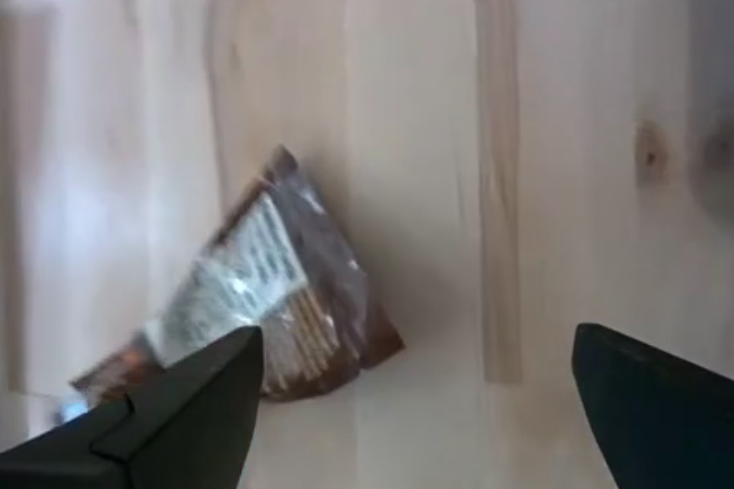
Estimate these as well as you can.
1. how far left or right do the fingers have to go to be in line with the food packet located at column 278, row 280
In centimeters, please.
4.0 centimeters to the left
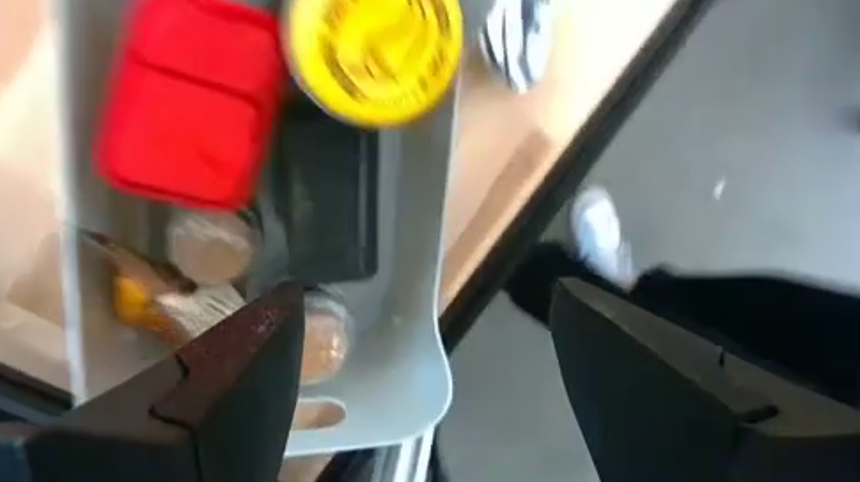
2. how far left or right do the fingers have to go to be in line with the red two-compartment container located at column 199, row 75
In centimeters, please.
6.4 centimeters to the left
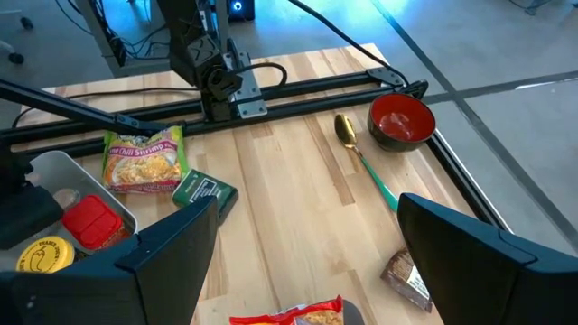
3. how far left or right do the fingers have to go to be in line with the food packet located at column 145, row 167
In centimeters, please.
22.2 centimeters to the left
